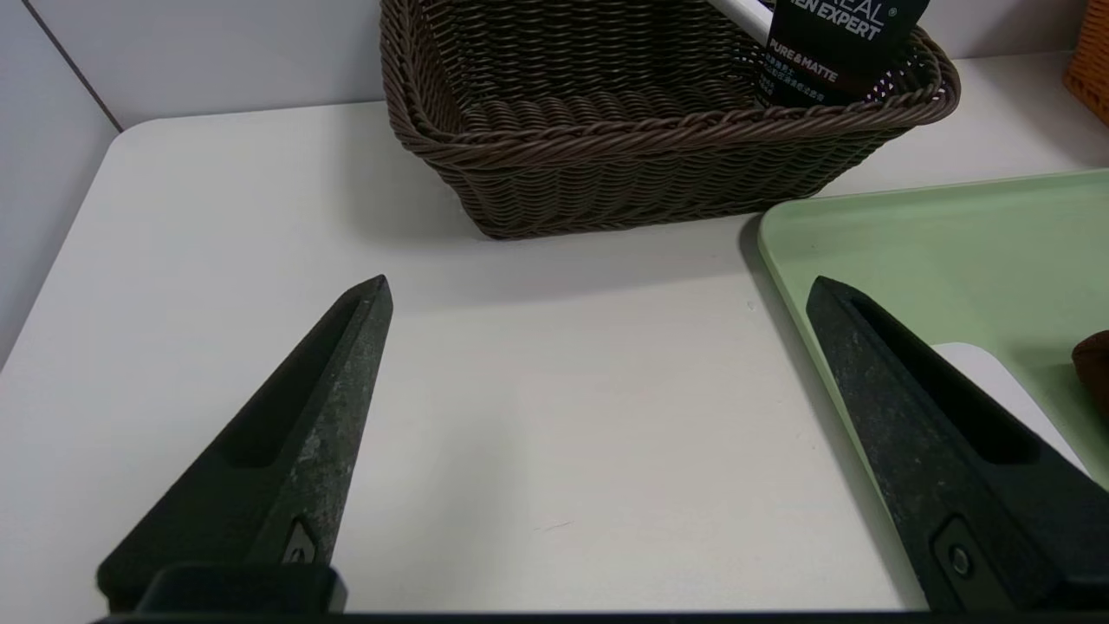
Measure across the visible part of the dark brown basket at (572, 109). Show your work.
Real span ~ 27.1 cm
Opposite edges: (391, 119), (939, 119)
Span in the image = 939 - 391 = 548 px
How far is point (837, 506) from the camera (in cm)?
25.5
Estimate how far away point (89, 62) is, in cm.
38.0
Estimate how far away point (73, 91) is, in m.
0.38
